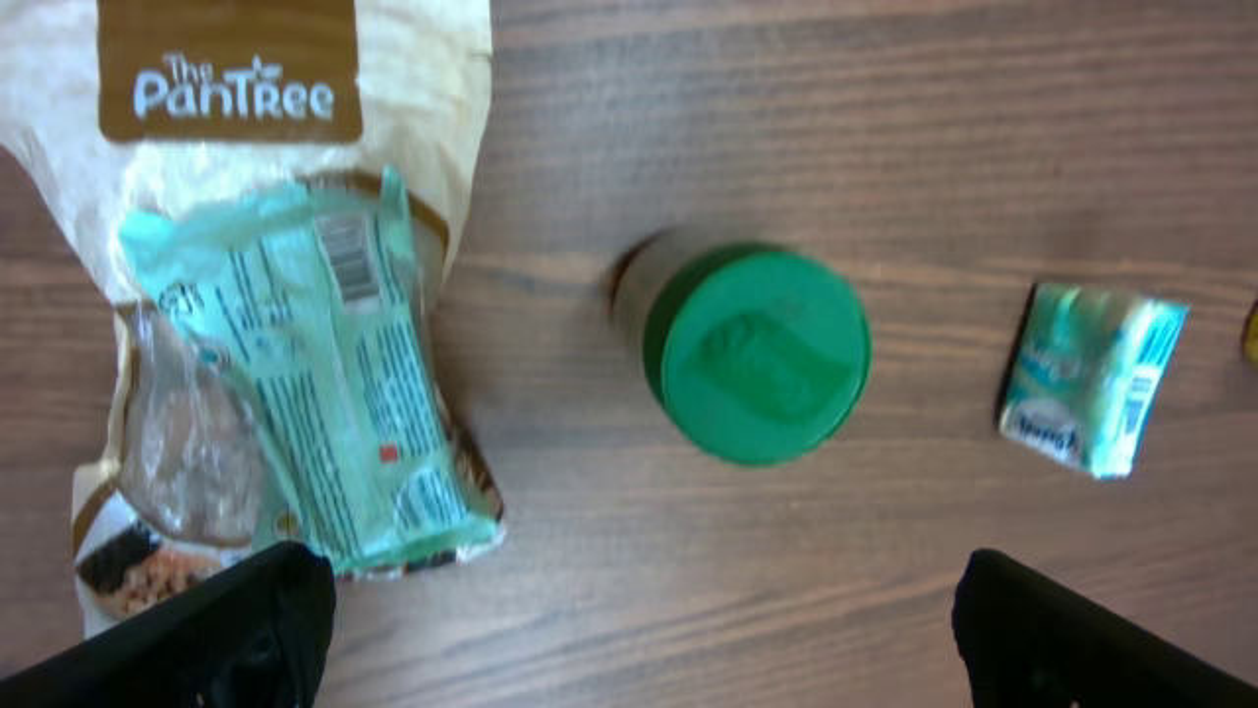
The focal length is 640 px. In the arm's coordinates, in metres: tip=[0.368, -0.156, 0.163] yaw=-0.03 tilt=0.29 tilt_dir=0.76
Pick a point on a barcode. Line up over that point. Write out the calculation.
Barcode: at (343, 229)
Spot straight below the gripper: (542, 334)
Gap right in the picture: about -0.059 m
Gap up in the picture: about 0.045 m
Picture right, in the arm's axes = (cos(yaw), sin(yaw)) = (cos(-0.03), sin(-0.03)) = (1.000, -0.030)
Picture up, in the arm's axes = (-sin(yaw), cos(yaw)) = (0.030, 1.000)
Move = gap right * picture right + gap up * picture up = -0.059 * (1.000, -0.030) + 0.045 * (0.030, 1.000) = (-0.058, 0.047) m
New position = tip + move = (0.368, -0.156) + (-0.058, 0.047) = (0.310, -0.109) m
Distance to move = sqrt((-0.058)^2 + 0.047^2) = 0.075 m
Lined up before the move (within 0.02 m)? 0.075 >= 0.02, so no
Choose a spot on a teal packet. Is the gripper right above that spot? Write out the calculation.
Teal packet: at (1097, 333)
Spot straight below the gripper: (542, 334)
Gap right in the picture: about 0.227 m
Gap up in the picture: about 0.002 m
Picture right, in the arm's axes = (cos(yaw), sin(yaw)) = (cos(-0.03), sin(-0.03)) = (1.000, -0.030)
Picture up, in the arm's axes = (-sin(yaw), cos(yaw)) = (0.030, 1.000)
Move = gap right * picture right + gap up * picture up = 0.227 * (1.000, -0.030) + 0.002 * (0.030, 1.000) = (0.227, -0.005) m
New position = tip + move = (0.368, -0.156) + (0.227, -0.005) = (0.595, -0.161) m
Distance to move = sqrt(0.227^2 + (-0.005)^2) = 0.227 m
Lined up (within 0.02 m)? 0.227 >= 0.02, so no
